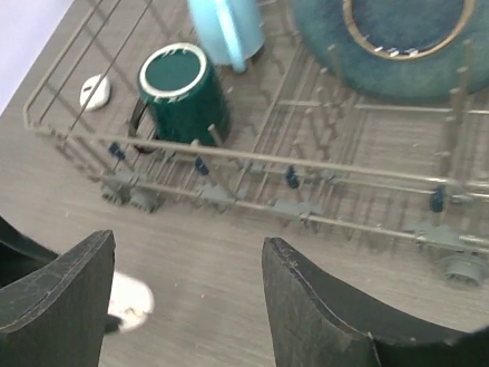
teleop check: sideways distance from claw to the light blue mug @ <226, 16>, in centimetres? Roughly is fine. 4cm right
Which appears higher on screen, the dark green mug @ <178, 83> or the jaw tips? the dark green mug @ <178, 83>
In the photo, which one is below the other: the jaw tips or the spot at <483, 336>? the spot at <483, 336>
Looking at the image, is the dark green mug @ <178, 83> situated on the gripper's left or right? left
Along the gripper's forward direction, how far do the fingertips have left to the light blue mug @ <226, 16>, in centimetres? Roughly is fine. approx. 36cm
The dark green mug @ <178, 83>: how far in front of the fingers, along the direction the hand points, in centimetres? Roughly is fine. approx. 28cm
